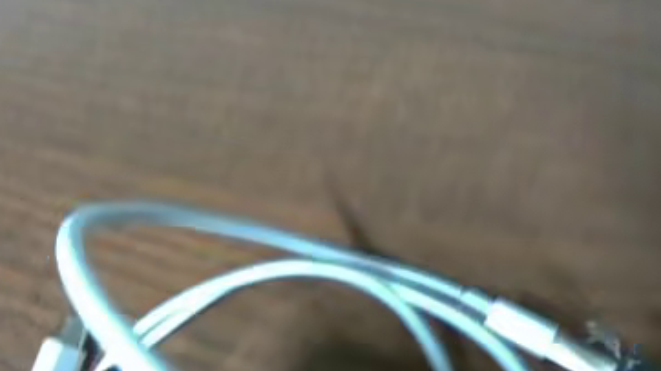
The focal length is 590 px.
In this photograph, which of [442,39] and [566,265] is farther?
[442,39]

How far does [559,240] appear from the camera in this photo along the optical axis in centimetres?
13.6

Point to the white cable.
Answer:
[263,267]

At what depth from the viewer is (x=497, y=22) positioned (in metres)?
0.177

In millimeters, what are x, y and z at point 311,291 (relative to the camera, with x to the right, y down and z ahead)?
(-4, 25, 143)

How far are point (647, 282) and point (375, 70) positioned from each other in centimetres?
9.4

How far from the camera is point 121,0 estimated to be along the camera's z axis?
22.2 cm

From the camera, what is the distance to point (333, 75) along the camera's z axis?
179mm

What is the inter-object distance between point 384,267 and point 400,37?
7.7cm

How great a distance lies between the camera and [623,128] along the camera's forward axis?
0.148 metres

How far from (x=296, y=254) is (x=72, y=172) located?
0.078 metres

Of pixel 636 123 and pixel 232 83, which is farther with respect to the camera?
pixel 232 83

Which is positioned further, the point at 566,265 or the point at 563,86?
the point at 563,86

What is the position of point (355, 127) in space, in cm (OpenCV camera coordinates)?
(0.7, -1.6, 16.7)

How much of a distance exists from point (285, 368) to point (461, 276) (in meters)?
0.045

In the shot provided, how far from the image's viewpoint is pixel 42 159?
0.186m

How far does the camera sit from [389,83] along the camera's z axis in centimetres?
17.3

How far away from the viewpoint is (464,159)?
6.04 inches
